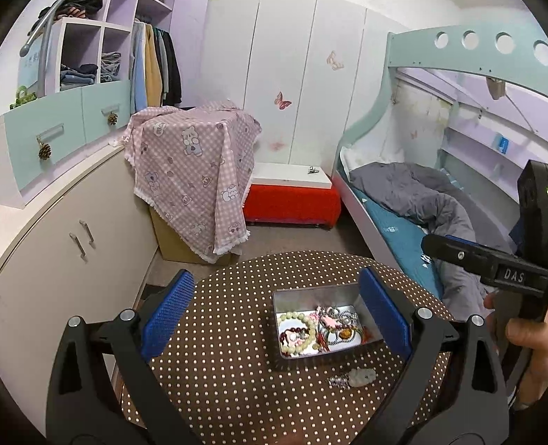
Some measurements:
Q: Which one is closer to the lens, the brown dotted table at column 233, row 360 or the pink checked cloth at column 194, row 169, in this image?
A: the brown dotted table
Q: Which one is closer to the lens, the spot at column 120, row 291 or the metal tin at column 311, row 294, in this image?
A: the metal tin at column 311, row 294
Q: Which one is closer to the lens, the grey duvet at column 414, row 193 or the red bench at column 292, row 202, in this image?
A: the grey duvet
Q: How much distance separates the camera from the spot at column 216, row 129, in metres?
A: approximately 0.788 m
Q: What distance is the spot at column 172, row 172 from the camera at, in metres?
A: approximately 0.873 m
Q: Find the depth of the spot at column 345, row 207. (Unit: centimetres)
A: approximately 167.8 cm
